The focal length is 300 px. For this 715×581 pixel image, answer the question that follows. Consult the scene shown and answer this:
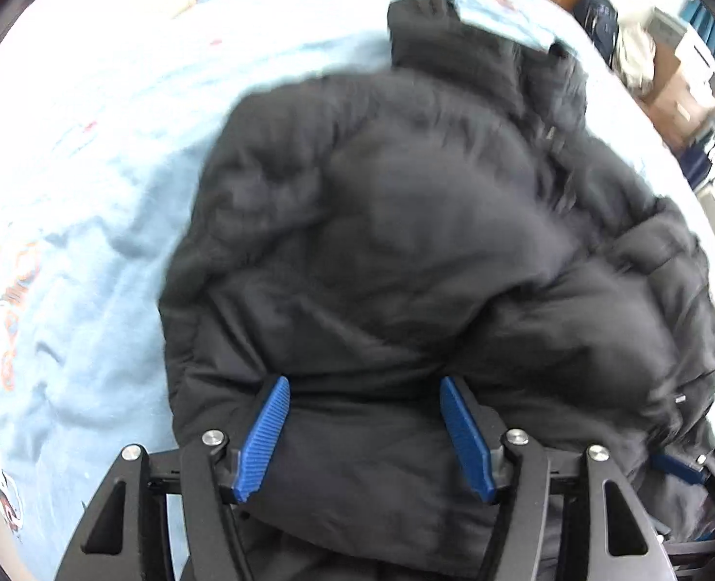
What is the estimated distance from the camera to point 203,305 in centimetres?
12.8

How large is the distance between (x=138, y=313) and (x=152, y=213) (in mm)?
87

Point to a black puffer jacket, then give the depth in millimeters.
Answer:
(394, 245), 117 millimeters

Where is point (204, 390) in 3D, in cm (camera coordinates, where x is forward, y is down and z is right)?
(10.8, 4.1, -6.4)

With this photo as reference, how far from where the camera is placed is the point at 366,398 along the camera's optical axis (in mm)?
125

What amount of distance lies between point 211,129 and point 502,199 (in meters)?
0.268

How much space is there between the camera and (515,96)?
221 mm

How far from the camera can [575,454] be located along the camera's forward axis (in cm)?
6.0

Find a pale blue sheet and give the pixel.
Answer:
(107, 176)

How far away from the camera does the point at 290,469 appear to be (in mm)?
102

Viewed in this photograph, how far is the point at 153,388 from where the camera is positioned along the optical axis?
0.514ft

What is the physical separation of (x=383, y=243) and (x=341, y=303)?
3.0cm

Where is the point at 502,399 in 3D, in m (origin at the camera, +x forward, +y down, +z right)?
(0.109, 0.045, 0.061)

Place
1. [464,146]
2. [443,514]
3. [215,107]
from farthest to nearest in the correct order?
[215,107] > [464,146] > [443,514]

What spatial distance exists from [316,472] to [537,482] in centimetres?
8.4

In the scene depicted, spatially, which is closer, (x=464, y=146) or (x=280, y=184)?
(x=280, y=184)

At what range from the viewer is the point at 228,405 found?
0.108m

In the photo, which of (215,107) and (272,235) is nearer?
(272,235)

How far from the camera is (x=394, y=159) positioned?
0.410ft
